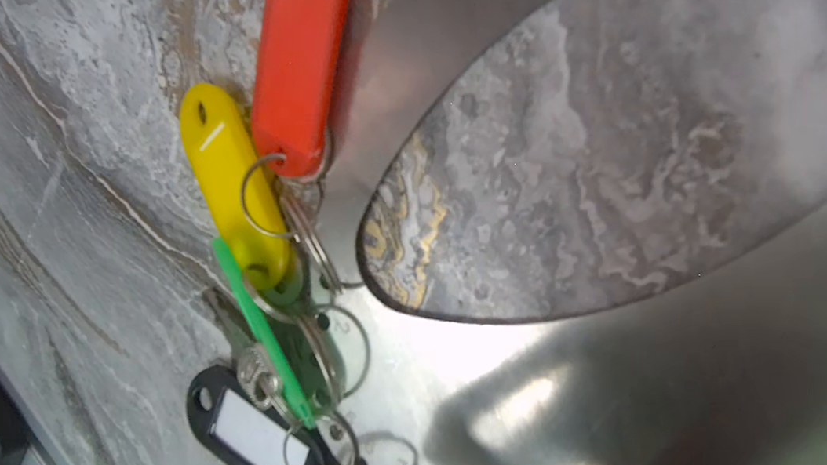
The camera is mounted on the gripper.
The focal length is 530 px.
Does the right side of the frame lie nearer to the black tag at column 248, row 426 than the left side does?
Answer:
No.
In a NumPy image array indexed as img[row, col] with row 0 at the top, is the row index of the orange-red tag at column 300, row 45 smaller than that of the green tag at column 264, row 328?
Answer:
Yes.
